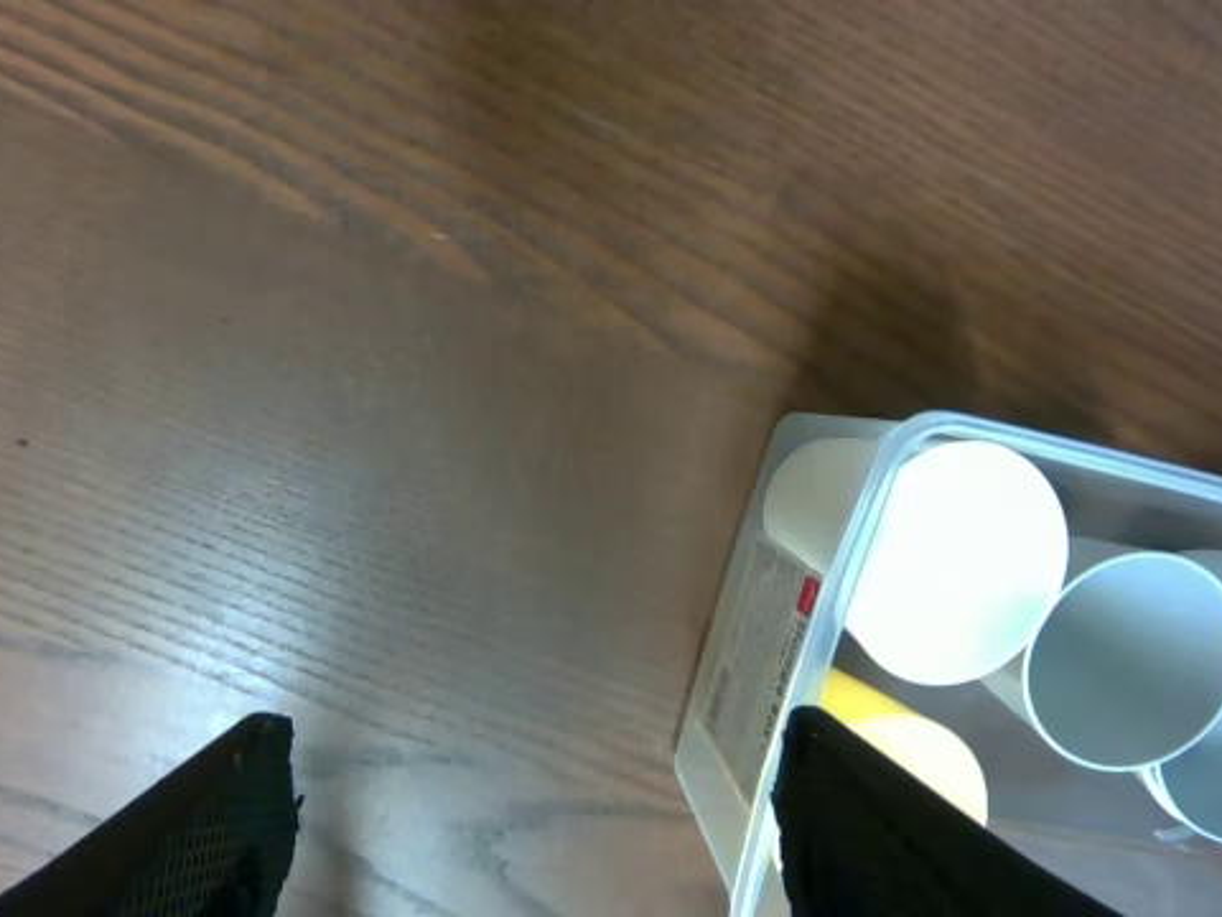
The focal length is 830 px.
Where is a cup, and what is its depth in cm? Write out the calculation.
Location: (1118, 686)
Edge pixels: (1067, 758), (1189, 560)
Apparent size = sqrt((1189 - 1067)^2 + (758 - 560)^2) = 233 px
Actual size: about 7.9 cm
Depth = focal length * actual size / apparent size = 830 * 7.9 / 233 = 28.1 cm
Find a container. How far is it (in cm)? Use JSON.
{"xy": [1080, 816], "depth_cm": 39.1}
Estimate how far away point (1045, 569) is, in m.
0.262
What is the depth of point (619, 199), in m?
0.310
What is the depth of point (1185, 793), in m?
0.334
